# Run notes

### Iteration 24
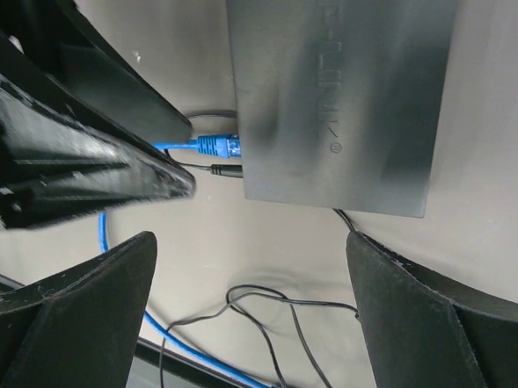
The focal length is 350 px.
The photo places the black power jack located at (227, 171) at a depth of 21 cm.
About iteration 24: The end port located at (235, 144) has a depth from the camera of 20 cm.

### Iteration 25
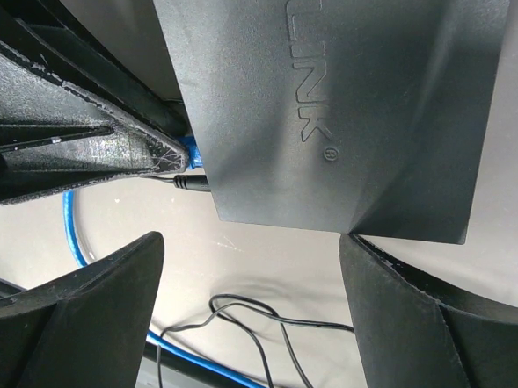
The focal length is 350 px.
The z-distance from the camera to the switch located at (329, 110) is 11 cm.
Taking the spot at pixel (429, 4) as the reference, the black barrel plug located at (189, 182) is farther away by 8 cm.

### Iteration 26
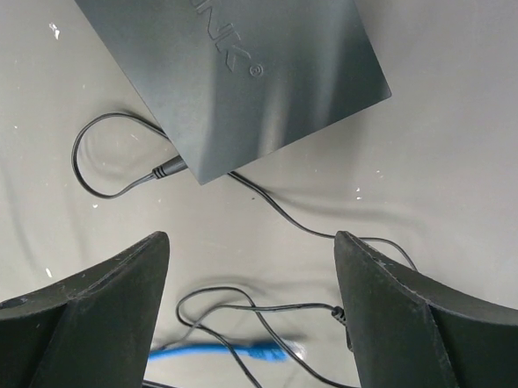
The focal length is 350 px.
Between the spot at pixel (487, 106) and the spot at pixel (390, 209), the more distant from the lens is the spot at pixel (390, 209).
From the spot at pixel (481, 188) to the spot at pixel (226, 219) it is 15 cm.

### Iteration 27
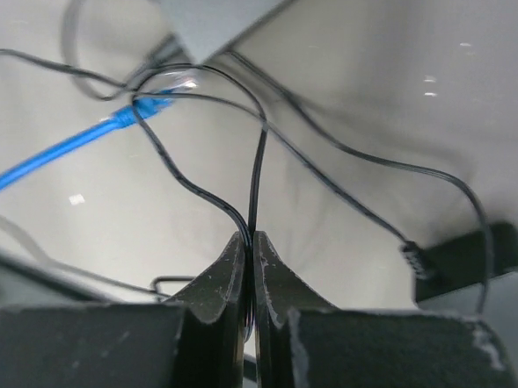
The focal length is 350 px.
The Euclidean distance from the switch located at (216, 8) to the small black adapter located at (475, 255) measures 14 cm.

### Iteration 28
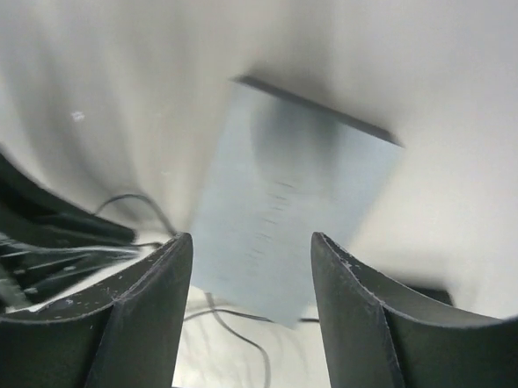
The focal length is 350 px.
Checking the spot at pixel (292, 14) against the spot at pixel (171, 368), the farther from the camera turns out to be the spot at pixel (292, 14).
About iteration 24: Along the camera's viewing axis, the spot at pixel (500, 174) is 17 cm out.
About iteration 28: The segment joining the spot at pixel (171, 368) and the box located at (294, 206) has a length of 13 cm.
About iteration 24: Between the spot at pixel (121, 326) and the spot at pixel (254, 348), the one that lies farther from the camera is the spot at pixel (254, 348).
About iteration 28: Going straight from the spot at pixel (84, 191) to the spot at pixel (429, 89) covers 27 cm.
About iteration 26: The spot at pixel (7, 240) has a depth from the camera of 26 cm.
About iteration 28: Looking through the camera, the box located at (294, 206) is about 22 cm away.
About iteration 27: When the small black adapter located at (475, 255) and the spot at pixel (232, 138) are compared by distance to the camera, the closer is the small black adapter located at (475, 255).
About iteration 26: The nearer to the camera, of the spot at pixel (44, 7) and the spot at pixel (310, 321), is the spot at pixel (44, 7).
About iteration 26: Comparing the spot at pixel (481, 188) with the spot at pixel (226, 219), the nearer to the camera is the spot at pixel (481, 188).
